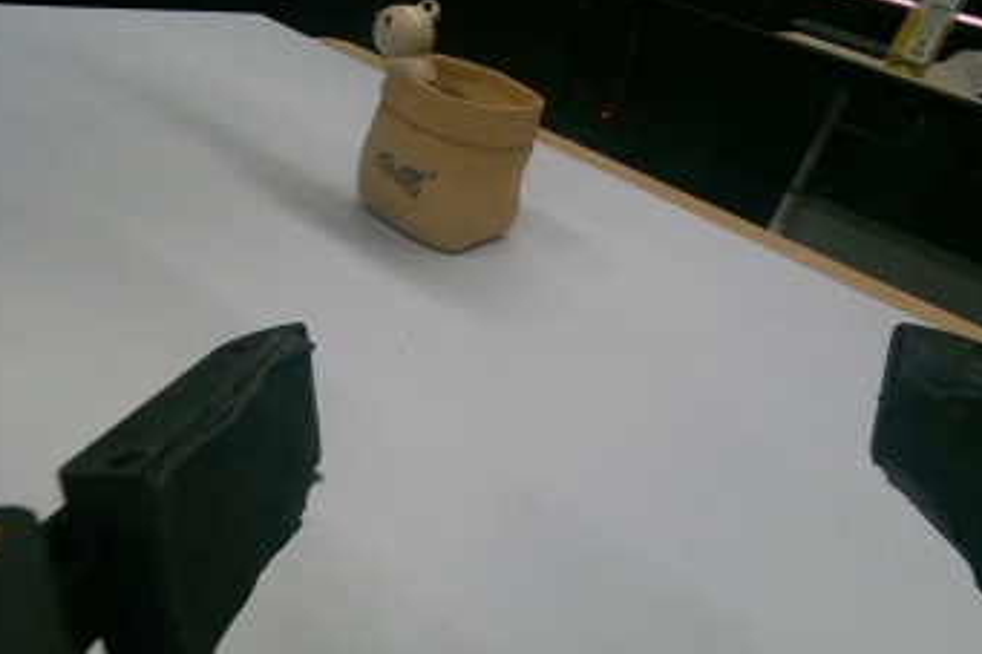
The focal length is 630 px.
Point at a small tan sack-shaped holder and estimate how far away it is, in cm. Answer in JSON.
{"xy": [456, 125], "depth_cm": 27.9}
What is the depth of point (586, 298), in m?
0.312
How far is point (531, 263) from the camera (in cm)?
32.9
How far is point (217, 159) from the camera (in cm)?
33.6
